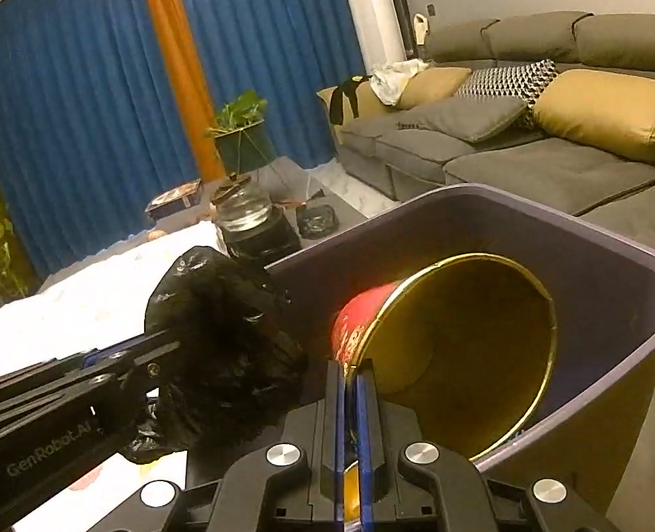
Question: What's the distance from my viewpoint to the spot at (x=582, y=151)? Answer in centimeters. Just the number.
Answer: 119.5

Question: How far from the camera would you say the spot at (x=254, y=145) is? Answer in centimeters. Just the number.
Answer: 128.0

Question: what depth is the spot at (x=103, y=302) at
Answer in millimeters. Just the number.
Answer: 464

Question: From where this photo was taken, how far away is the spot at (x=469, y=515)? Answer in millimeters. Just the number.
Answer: 58

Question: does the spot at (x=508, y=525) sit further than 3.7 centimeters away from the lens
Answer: Yep.

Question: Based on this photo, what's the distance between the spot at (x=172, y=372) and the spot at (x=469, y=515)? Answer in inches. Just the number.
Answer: 4.3

